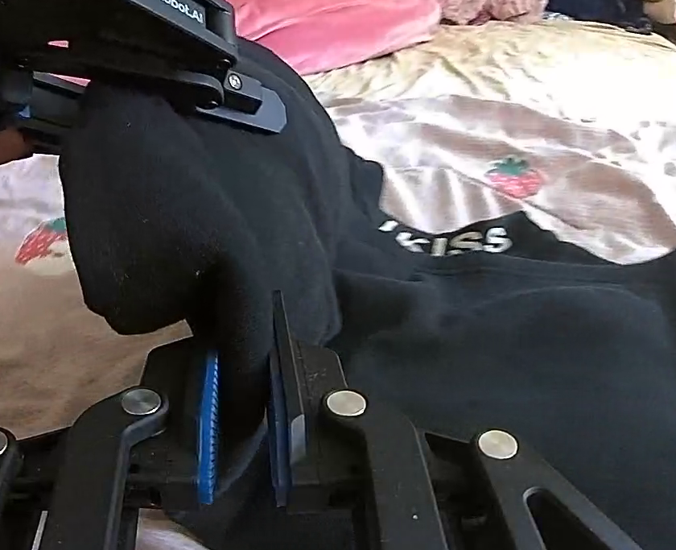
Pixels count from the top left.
(1) Checking: how far is the surface at <484, 81> from my camera right now (millimeters)?
Solution: 762 mm or so.
(2) I need to know which of the surface at <596, 35> and the surface at <458, 488> is farther from the camera.
Solution: That's the surface at <596, 35>.
(3) Is the distance from the camera to the surface at <388, 454> greater than the distance to the surface at <438, 272>? (Y/N)
Solution: N
(4) Is it the case that the surface at <105, 14> is closer to the camera than the surface at <204, 43>? (Y/N)
Solution: Y
(5) How far is it from the surface at <388, 454> over to the surface at <438, 272> (millimeters)?
Solution: Close to 231 mm.
